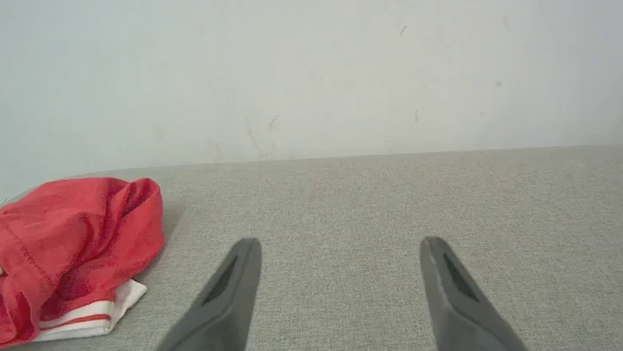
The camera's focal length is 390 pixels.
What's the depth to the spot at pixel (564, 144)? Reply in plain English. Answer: Estimated at 25.3 inches.
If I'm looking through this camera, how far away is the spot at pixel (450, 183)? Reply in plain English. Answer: Looks like 15.9 inches.
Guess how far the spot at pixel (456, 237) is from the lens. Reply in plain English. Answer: About 12.5 inches from the camera.
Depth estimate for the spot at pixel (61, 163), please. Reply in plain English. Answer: The camera is 27.7 inches from the spot at pixel (61, 163).
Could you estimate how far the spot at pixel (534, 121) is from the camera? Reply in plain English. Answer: The depth is 24.7 inches.
